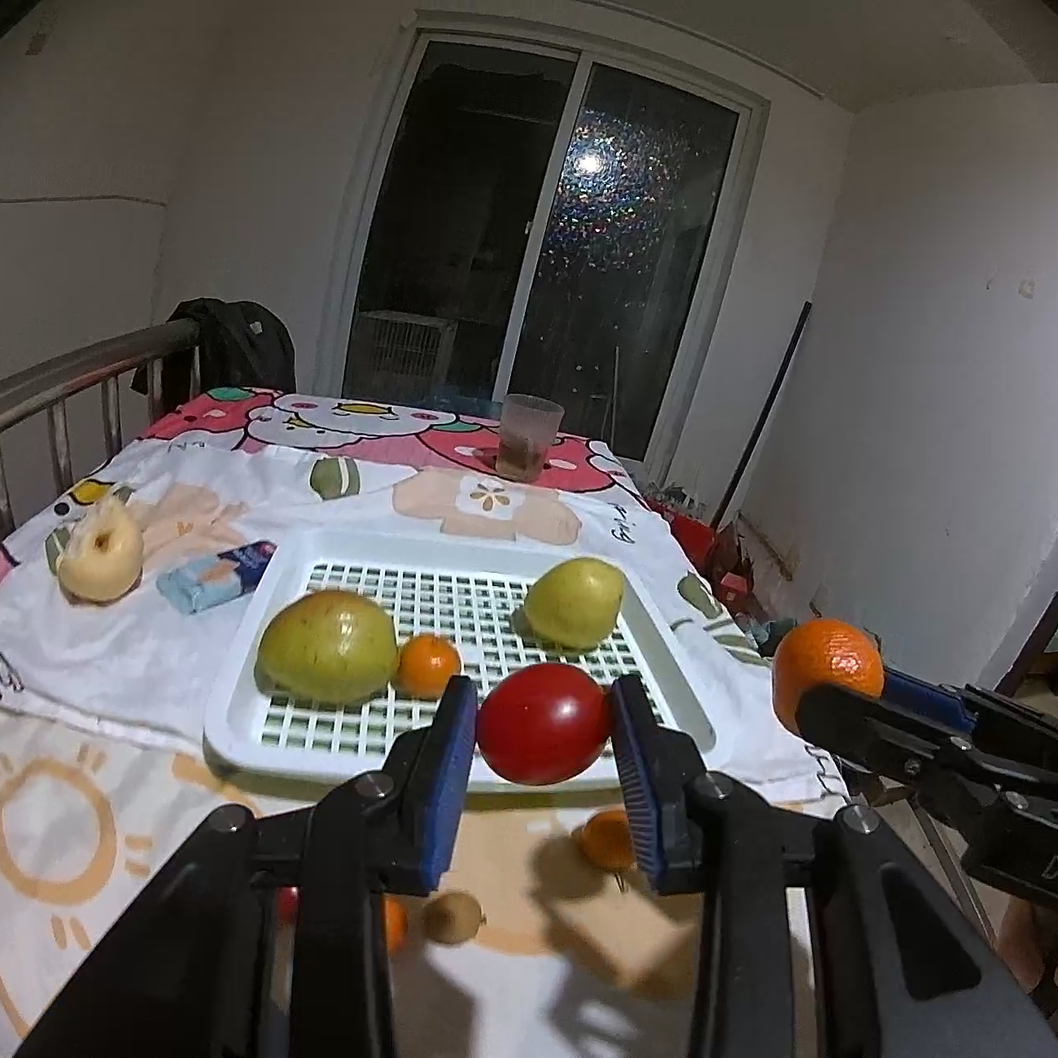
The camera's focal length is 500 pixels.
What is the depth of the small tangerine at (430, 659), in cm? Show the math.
Actual size: about 4.2 cm
Edge pixels: (423, 700), (435, 634)
Size in pixels = sqrt((435 - 423)^2 + (700 - 634)^2) = 67 px
Depth = focal length * actual size / size in pixels = 500 * 4.2 / 67 = 31.3 cm
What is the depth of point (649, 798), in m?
0.08
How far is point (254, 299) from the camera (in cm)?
164.5
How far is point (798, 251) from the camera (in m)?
1.68
